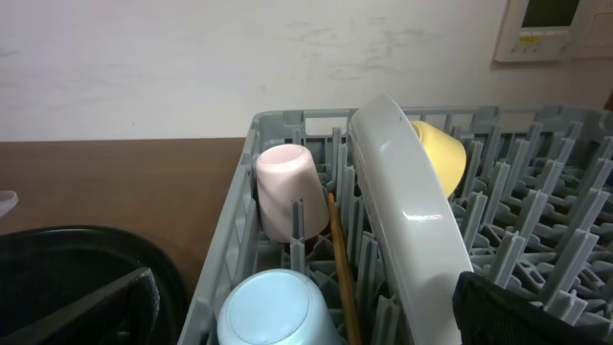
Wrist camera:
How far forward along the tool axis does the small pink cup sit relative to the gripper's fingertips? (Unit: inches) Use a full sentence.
Projected onto the approach axis, the distance from the fingertips to the small pink cup comes to 7.8 inches.
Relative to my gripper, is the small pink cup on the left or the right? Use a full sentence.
The small pink cup is positioned to the gripper's left.
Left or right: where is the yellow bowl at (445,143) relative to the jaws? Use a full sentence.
For alignment with the yellow bowl, the direction of travel is right.
